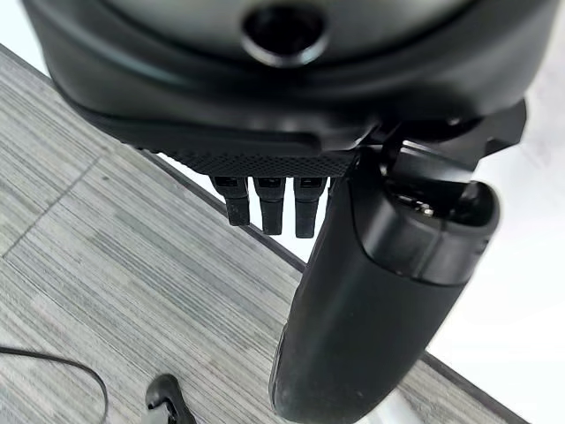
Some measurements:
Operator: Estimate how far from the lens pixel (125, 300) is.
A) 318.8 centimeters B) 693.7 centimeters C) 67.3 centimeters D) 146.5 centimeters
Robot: C
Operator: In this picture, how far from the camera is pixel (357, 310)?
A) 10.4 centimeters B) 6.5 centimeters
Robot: B
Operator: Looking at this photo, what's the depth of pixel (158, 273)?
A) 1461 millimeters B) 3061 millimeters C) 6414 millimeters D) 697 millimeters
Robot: D
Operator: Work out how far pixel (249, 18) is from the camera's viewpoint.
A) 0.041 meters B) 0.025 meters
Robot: A
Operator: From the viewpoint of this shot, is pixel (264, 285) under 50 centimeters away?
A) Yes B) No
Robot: B
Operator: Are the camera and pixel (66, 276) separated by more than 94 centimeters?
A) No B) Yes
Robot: A
